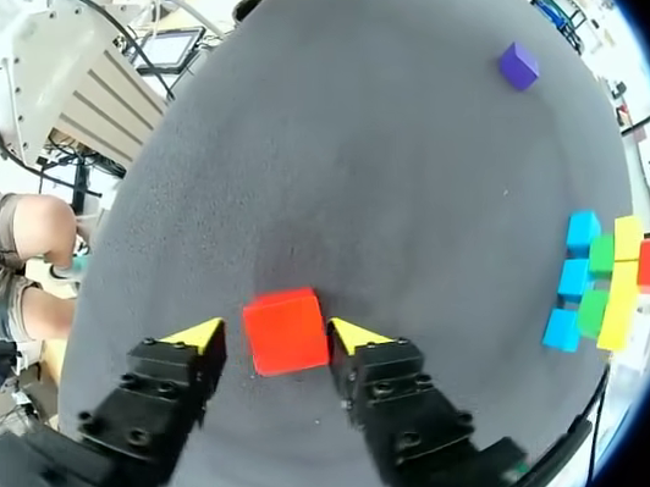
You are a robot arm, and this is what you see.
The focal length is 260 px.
- I want to know how far point (175, 239) is from the camera. Measure in mm.
- 119 millimetres.
- Report the depth value at point (347, 99). Measure in mm.
- 131 millimetres.
- I'd like to know the distance between point (502, 187) and point (407, 216). Measure in mm.
- 78 millimetres.
